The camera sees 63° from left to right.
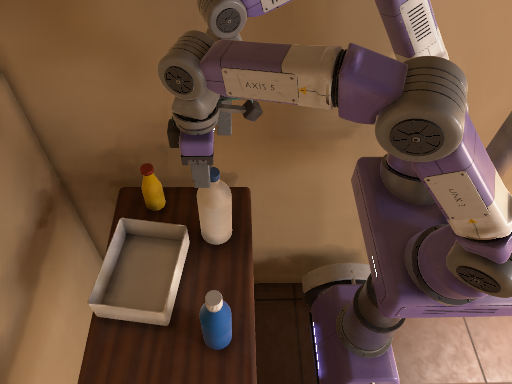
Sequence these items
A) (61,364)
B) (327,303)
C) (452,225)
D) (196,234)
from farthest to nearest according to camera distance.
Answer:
(327,303), (61,364), (196,234), (452,225)

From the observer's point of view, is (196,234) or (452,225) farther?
(196,234)

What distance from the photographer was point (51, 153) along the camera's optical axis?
120.8 centimetres

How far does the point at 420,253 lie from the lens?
2.584 ft

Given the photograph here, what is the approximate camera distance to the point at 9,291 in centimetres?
101.5

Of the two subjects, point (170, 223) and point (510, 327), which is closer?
point (170, 223)

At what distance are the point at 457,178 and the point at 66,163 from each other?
3.607 ft

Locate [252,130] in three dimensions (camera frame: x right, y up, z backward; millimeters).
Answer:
(-10, 172, -1161)

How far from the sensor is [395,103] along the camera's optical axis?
45.2 cm

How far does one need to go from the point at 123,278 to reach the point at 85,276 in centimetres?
55.4

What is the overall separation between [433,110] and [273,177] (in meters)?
0.904

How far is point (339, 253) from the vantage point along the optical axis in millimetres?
1735

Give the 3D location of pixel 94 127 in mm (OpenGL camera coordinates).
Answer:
(-441, 176, -1133)

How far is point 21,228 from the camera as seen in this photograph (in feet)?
3.520

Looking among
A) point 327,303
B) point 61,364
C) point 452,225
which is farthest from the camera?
point 327,303

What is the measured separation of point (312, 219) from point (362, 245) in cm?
30.2

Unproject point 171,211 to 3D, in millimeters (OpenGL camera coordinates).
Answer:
(-245, -56, -1202)

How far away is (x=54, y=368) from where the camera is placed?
1265mm

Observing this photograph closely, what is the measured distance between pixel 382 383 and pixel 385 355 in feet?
0.289

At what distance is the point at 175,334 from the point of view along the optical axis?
0.986 m

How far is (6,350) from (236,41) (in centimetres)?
94.2

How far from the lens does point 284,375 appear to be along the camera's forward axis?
5.559ft

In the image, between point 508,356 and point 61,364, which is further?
point 508,356
